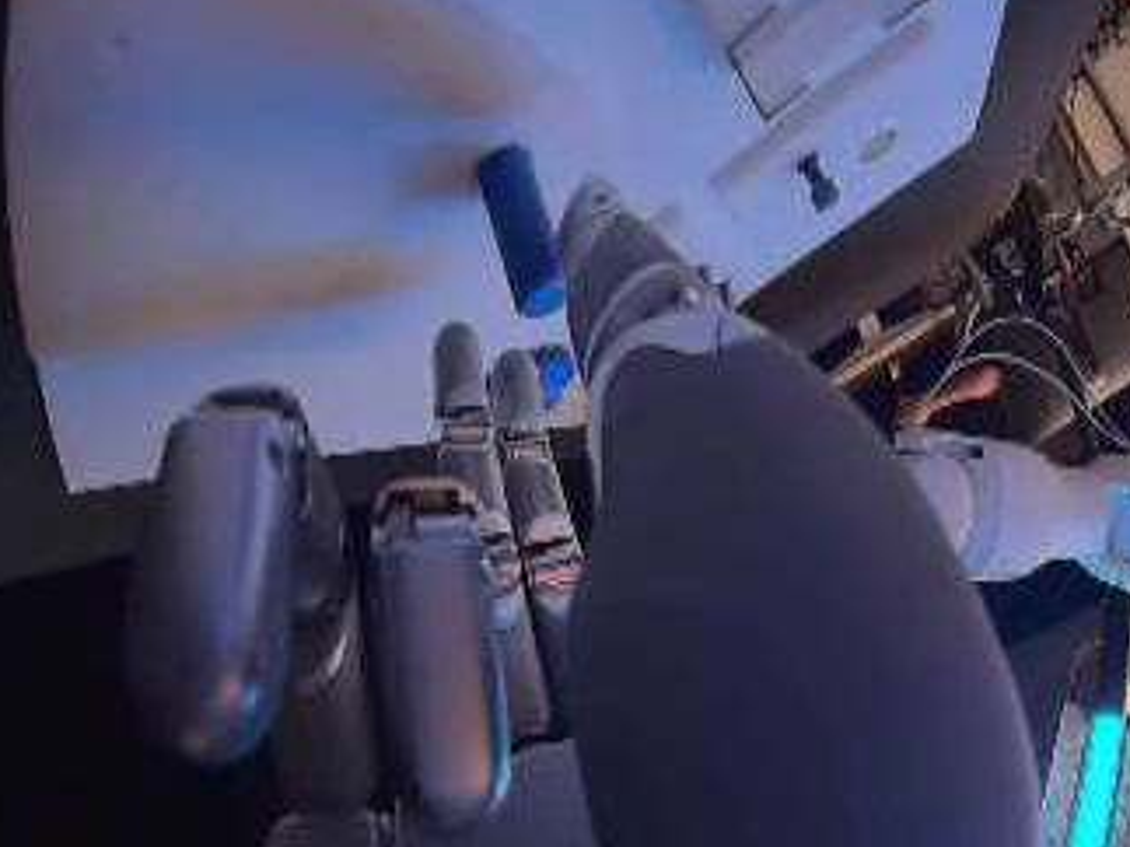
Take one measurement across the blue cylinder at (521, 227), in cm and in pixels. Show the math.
Actual span ≈ 4.3 cm
Edge pixels: (498, 148), (547, 312)
Span in pixels = √((547 − 498)² + (312 − 148)²) = 171 px
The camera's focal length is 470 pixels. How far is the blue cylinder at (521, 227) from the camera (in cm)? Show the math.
Depth = focal length × actual span / span in pixels = 470 × 4.3 / 171 = 11.8 cm
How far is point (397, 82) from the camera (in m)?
0.093
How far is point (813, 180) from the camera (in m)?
0.194
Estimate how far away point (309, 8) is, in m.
0.066
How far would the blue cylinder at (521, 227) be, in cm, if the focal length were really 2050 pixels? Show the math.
Depth = focal length × actual span / span in pixels = 2050 × 4.3 / 171 = 51.5 cm
